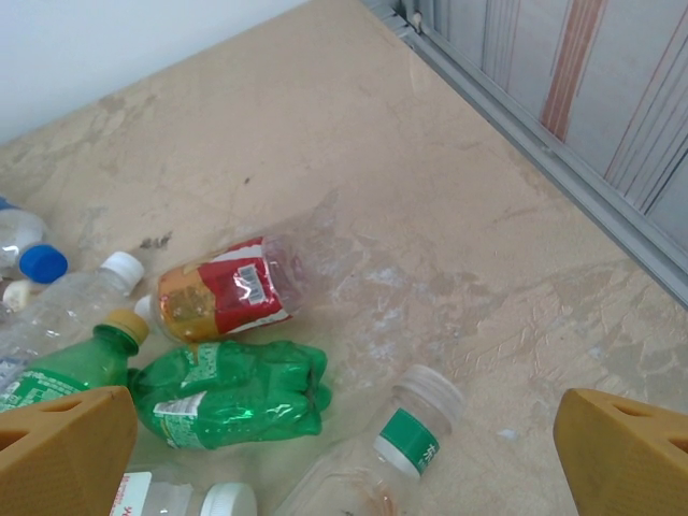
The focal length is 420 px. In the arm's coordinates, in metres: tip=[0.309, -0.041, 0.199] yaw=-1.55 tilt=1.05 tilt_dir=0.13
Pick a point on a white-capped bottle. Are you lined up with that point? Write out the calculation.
White-capped bottle: pixel (369, 473)
Going straight down, the gripper lands at: (403, 475)
Offset right in the image ≈ -0.016 m
Offset up in the image ≈ 0.000 m
Image right, in the arm's axes = (cos(yaw), sin(yaw)) = (cos(-1.55), sin(-1.55)) = (0.021, -1.000)
Image up, in the arm's axes = (-sin(yaw), cos(yaw)) = (1.000, 0.021)
Move = offset right · image right + offset up · image up = -0.016 · (0.021, -1.000) + 0.000 · (1.000, 0.021) = (0.000, 0.016) m
Target = tip + move = (0.309, -0.041) + (0.000, 0.016) = (0.309, -0.025) m
Length of the move = √(0.000² + 0.016²) = 0.016 m
Lined up (within 0.02 m)? 0.016 < 0.02, so yes
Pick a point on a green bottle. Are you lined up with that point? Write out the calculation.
Green bottle: pixel (211, 397)
Going straight down, the gripper lands at: (403, 475)
Offset right in the image ≈ -0.109 m
Offset up in the image ≈ 0.042 m
Image right, in the arm's axes = (cos(yaw), sin(yaw)) = (cos(-1.55), sin(-1.55)) = (0.021, -1.000)
Image up, in the arm's axes = (-sin(yaw), cos(yaw)) = (1.000, 0.021)
Move = offset right · image right + offset up · image up = -0.109 · (0.021, -1.000) + 0.042 · (1.000, 0.021) = (0.040, 0.110) m
Target = tip + move = (0.309, -0.041) + (0.040, 0.110) = (0.349, 0.069) m
Length of the move = √(0.040² + 0.110²) = 0.117 m
Lined up (within 0.02 m)? 0.117 ≥ 0.02, so no
